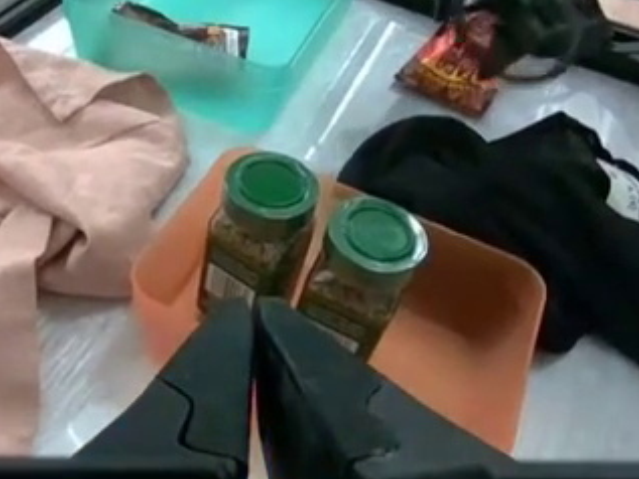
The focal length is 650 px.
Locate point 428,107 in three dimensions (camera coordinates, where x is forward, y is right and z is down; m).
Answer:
(0.572, 0.088, -0.112)

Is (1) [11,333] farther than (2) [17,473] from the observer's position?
Yes

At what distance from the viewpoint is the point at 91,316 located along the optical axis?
14.30 inches

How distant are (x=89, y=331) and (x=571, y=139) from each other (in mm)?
376

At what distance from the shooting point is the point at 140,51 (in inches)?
18.37

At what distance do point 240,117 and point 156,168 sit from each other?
96 millimetres

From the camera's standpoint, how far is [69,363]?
0.342 m

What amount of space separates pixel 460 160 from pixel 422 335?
11.1cm

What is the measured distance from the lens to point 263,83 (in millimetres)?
463

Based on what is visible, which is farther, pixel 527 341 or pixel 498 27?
pixel 498 27

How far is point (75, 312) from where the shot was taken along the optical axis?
14.27 inches

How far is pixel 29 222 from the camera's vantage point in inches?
13.47

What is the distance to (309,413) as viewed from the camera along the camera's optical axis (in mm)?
72

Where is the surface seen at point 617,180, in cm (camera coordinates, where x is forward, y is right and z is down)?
(49.9, 20.4, -4.2)

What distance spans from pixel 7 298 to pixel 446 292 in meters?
0.244

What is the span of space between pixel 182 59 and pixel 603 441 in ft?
1.165

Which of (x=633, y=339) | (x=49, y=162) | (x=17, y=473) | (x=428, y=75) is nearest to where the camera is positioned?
(x=17, y=473)

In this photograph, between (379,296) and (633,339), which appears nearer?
(379,296)

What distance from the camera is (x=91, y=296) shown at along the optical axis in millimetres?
370

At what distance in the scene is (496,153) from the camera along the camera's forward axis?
1.486 feet

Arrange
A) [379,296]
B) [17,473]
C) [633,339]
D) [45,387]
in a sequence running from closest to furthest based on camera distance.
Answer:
[17,473], [379,296], [45,387], [633,339]

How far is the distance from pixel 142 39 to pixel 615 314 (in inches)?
14.15

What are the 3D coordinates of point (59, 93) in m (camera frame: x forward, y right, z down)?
(0.436, -0.184, -0.104)
